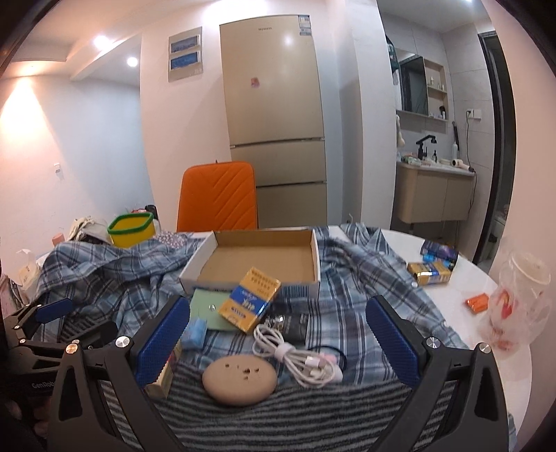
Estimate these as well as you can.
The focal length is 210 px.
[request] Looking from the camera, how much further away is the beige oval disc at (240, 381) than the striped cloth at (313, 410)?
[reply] 4.5 cm
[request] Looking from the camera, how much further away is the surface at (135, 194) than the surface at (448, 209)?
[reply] 151.8 cm
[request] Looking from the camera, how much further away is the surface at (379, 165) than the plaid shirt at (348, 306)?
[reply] 86.6 cm
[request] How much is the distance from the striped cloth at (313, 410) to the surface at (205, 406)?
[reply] 10.5 cm
